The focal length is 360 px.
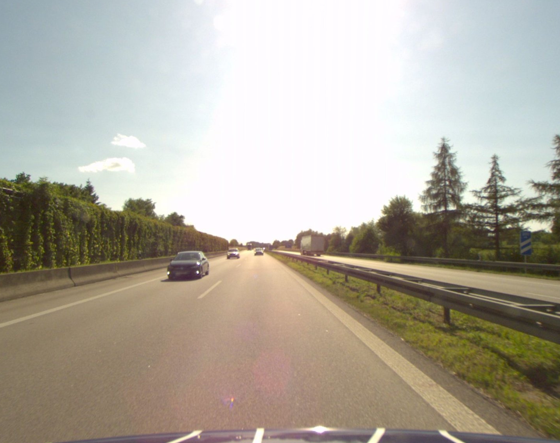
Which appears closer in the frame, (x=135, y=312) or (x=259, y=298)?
(x=135, y=312)

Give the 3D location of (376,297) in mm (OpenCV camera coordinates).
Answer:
(2815, 2271, 10532)

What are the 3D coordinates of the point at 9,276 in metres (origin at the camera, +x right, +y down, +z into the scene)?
(-10.74, 2.18, 13.34)

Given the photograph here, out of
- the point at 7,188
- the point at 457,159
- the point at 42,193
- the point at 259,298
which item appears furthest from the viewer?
the point at 457,159

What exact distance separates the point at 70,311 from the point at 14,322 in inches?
58.4

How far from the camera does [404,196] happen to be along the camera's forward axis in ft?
154

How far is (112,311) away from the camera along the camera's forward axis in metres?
9.50

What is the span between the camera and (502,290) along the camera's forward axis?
13.9 m

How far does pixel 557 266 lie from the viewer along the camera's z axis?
63.9 feet

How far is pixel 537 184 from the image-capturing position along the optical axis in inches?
837

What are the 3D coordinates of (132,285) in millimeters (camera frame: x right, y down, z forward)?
(-6991, 3048, 16116)

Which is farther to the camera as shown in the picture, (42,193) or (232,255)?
(232,255)

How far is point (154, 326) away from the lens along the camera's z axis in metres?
7.52

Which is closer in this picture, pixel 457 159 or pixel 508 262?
pixel 508 262

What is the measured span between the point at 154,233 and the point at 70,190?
4730 cm

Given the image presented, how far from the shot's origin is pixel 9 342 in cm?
636

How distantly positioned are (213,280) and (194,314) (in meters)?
9.42

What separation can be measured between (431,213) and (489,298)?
28.2 meters

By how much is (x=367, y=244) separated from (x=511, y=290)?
157 feet

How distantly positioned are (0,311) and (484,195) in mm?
32330

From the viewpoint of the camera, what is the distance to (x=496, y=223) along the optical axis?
2965cm

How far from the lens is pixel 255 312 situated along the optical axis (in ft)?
29.3

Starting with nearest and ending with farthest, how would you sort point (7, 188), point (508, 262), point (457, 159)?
1. point (7, 188)
2. point (508, 262)
3. point (457, 159)
